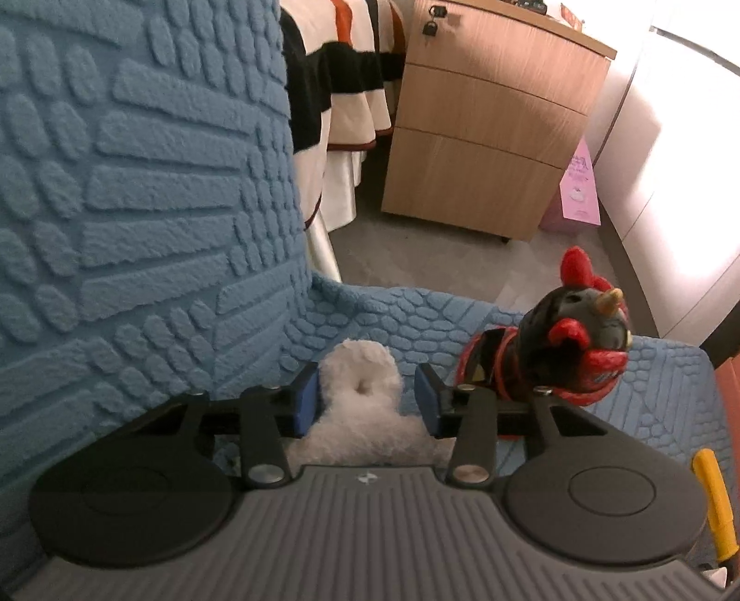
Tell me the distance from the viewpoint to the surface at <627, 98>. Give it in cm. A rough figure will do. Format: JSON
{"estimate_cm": 77}
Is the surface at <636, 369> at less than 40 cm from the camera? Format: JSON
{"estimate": true}
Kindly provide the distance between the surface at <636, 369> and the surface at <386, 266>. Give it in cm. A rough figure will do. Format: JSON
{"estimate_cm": 61}
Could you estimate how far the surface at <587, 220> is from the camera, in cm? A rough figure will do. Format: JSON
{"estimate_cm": 84}
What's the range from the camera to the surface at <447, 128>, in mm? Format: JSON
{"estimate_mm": 631}
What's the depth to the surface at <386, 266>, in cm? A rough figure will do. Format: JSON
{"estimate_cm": 77}
